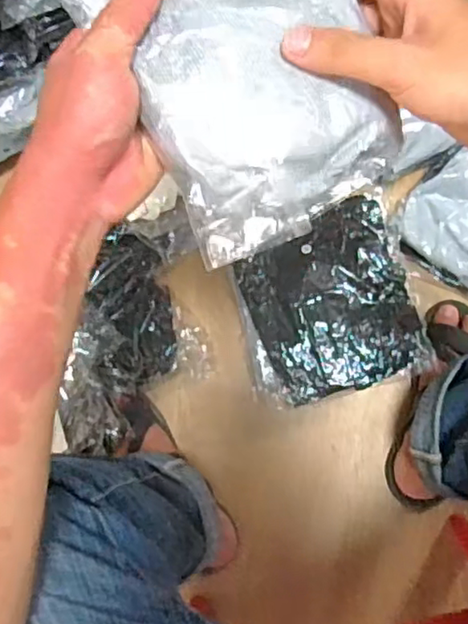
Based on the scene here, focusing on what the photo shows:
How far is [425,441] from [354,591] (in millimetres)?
239

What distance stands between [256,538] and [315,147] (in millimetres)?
619

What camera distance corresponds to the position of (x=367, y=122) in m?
0.319

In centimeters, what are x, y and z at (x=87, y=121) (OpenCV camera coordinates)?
(-7.0, -9.1, 29.2)

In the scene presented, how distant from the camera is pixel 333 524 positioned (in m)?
0.805

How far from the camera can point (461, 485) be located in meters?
0.617

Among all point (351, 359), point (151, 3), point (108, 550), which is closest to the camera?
point (151, 3)

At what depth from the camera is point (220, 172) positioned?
0.323 metres

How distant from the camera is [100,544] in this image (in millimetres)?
385

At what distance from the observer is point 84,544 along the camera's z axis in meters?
0.375

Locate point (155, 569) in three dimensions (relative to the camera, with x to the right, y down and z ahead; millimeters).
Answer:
(-49, 160, 403)

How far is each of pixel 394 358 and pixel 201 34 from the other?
0.522m

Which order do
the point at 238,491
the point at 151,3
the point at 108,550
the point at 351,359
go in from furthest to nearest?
the point at 238,491
the point at 351,359
the point at 108,550
the point at 151,3

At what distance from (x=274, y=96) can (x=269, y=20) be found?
1.57 inches

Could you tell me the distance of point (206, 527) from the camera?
674 mm

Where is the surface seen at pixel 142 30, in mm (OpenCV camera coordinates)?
(-46, -141, 301)

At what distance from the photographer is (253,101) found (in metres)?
0.309

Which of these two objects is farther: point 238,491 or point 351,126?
point 238,491

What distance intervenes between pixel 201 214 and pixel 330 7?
12.9cm

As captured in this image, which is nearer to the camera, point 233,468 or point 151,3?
point 151,3

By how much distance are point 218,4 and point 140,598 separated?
0.333m

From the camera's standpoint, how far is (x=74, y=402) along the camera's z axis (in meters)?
0.785

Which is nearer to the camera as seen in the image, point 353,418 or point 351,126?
point 351,126
